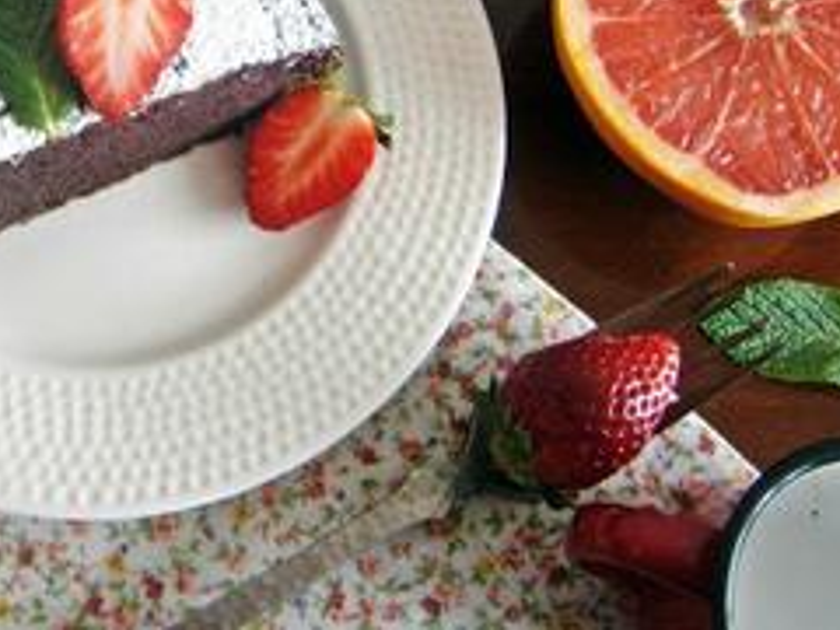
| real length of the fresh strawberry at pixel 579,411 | 0.05 m |
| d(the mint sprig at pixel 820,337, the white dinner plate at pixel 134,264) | 0.17 m |
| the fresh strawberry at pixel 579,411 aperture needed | 0.03 m |
